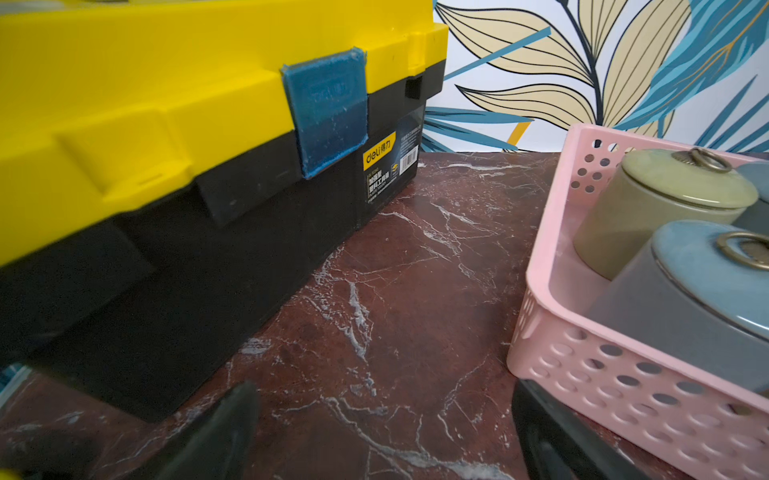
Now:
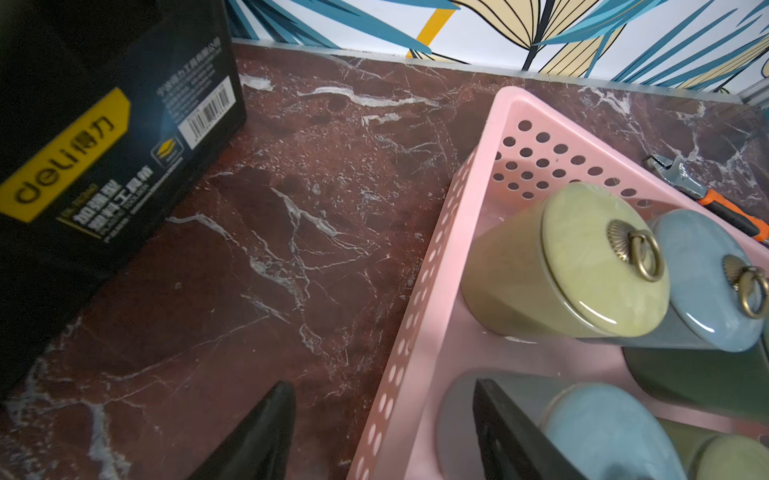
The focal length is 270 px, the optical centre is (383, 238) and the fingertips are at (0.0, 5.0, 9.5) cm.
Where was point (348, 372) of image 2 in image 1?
[497, 292]
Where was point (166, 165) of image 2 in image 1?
[392, 176]
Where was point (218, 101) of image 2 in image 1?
[412, 155]
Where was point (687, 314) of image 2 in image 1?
out of view
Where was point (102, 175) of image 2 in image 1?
[380, 165]
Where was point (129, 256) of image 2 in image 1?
[366, 222]
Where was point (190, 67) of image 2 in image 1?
[410, 133]
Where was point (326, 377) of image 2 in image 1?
[481, 292]
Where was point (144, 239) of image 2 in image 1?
[373, 215]
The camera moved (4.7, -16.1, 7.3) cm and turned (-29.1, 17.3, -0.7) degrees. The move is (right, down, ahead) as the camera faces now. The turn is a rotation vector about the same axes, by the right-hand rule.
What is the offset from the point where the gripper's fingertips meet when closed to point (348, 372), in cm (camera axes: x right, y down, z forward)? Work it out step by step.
Match in image 1: (497, 292)
Lens distortion: small
Without the rotation = (497, 292) rotated by (29.1, -17.3, 0.7) degrees = (410, 152)
Parallax in y = 152 - 372 = -220 px
Pixels from centre = 152 - 238 = -86 px
Depth = (focal length * move down - pixels from centre * move ahead) / parallax = (270 * (-16.1) - (-86) * 7.3) / (-220) = (-4347 - (-627.8)) / (-220) = -3719.2 / (-220) = 16.9 cm
Right of the camera: about -2.2 cm
Down from the camera: about 7.9 cm
Offset = (right, down, depth) - fingertips = (-2.2, 7.9, 16.9) - (0.0, 5.0, 9.5) = (-2.2, 2.9, 7.4) cm
Between the fingers? no
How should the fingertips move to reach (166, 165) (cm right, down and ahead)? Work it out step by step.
Match in image 1: (392, 176)
Lens distortion: small
Without the rotation = (392, 176) rotated by (29.1, -17.3, 0.7) degrees = (298, -15)
Parallax in y = -15 - 165 = -180 px
Pixels from centre = -15 - 238 = -253 px
Depth = (focal length * move down - pixels from centre * move ahead) / parallax = (270 * (-16.1) - (-253) * 7.3) / (-180) = (-4347 - (-1846.9)) / (-180) = -2500.1 / (-180) = 13.9 cm
Right of the camera: about -11.2 cm
Down from the camera: about -3.6 cm
Offset = (right, down, depth) - fingertips = (-11.2, -3.6, 13.9) - (0.0, 5.0, 9.5) = (-11.2, -8.6, 4.4) cm
Between the fingers? no
